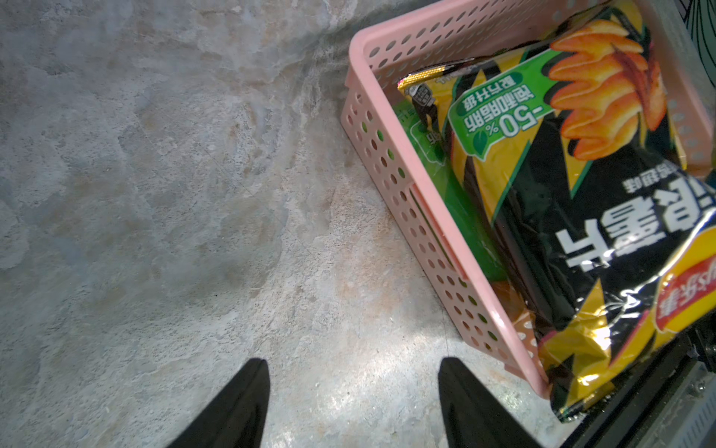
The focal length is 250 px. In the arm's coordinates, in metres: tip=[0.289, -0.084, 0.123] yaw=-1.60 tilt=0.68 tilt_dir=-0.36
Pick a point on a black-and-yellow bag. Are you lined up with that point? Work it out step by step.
Black-and-yellow bag: at (561, 193)
Spot straight below the gripper: (317, 317)
Offset right in the image ≈ 0.118 m
Offset up in the image ≈ 0.072 m
Image right, in the arm's axes = (cos(yaw), sin(yaw)) = (cos(-1.60), sin(-1.60)) = (-0.029, -1.000)
Image up, in the arm's axes = (-sin(yaw), cos(yaw)) = (1.000, -0.029)
Move = offset right · image right + offset up · image up = 0.118 · (-0.029, -1.000) + 0.072 · (1.000, -0.029) = (0.069, -0.120) m
Target = tip + move = (0.289, -0.084) + (0.069, -0.120) = (0.358, -0.204) m
Length of the move = √(0.069² + (-0.120)²) = 0.138 m
Lined up (within 0.02 m)? 0.138 ≥ 0.02, so no
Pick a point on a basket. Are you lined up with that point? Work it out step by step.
Basket: at (388, 147)
Spot straight below the gripper: (317, 317)
Offset right in the image ≈ 0.040 m
Offset up in the image ≈ 0.115 m
Image right, in the arm's axes = (cos(yaw), sin(yaw)) = (cos(-1.60), sin(-1.60)) = (-0.029, -1.000)
Image up, in the arm's axes = (-sin(yaw), cos(yaw)) = (1.000, -0.029)
Move = offset right · image right + offset up · image up = 0.040 · (-0.029, -1.000) + 0.115 · (1.000, -0.029) = (0.114, -0.043) m
Target = tip + move = (0.289, -0.084) + (0.114, -0.043) = (0.403, -0.127) m
Length of the move = √(0.114² + (-0.043)²) = 0.122 m
Lined up (within 0.02 m)? 0.122 ≥ 0.02, so no
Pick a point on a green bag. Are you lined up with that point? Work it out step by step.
Green bag: at (460, 209)
Spot straight below the gripper: (317, 317)
Offset right in the image ≈ 0.097 m
Offset up in the image ≈ 0.077 m
Image right, in the arm's axes = (cos(yaw), sin(yaw)) = (cos(-1.60), sin(-1.60)) = (-0.029, -1.000)
Image up, in the arm's axes = (-sin(yaw), cos(yaw)) = (1.000, -0.029)
Move = offset right · image right + offset up · image up = 0.097 · (-0.029, -1.000) + 0.077 · (1.000, -0.029) = (0.074, -0.099) m
Target = tip + move = (0.289, -0.084) + (0.074, -0.099) = (0.363, -0.183) m
Length of the move = √(0.074² + (-0.099)²) = 0.124 m
Lined up (within 0.02 m)? 0.124 ≥ 0.02, so no
